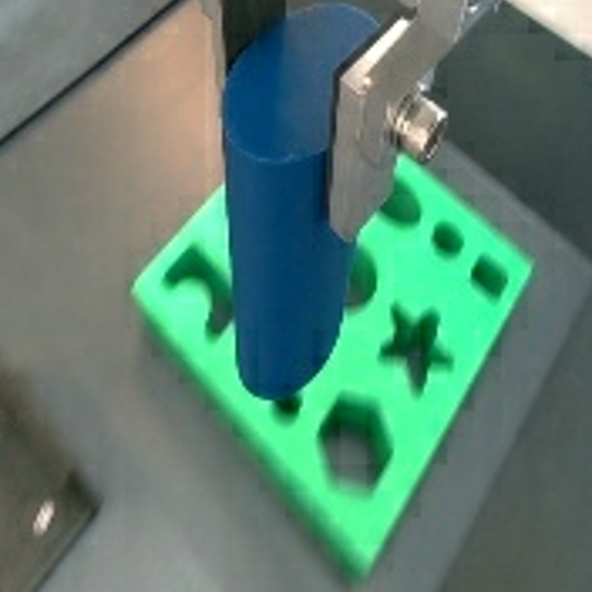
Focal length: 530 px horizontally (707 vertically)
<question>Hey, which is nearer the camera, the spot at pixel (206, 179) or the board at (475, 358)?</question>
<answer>the board at (475, 358)</answer>
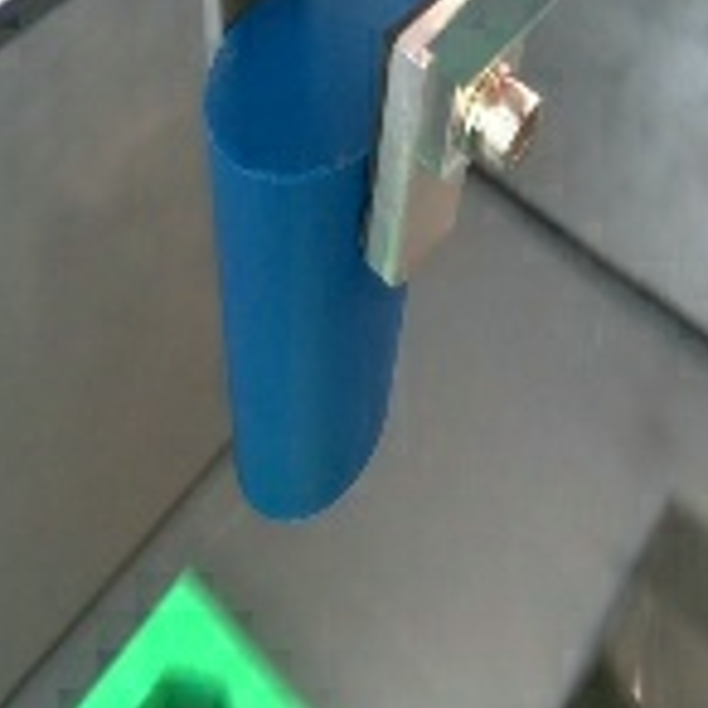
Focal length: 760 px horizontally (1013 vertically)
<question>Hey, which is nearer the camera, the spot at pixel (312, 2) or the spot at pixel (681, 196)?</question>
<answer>the spot at pixel (312, 2)</answer>
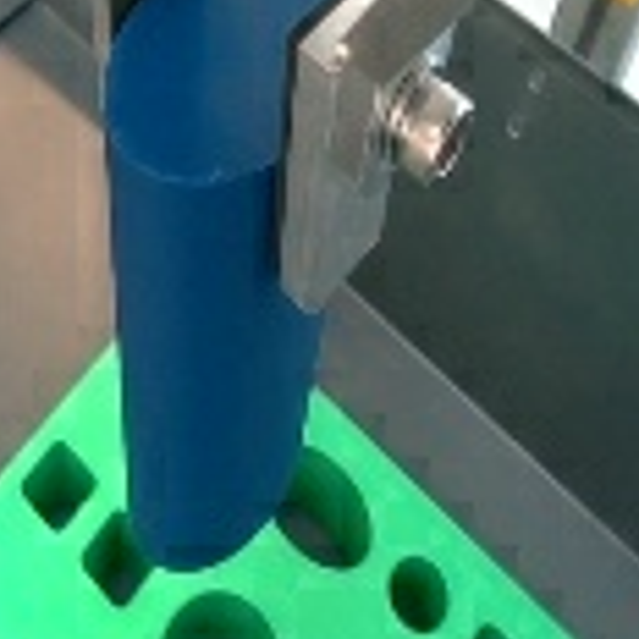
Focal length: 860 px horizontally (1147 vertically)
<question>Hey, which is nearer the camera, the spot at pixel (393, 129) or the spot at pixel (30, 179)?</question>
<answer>the spot at pixel (393, 129)</answer>
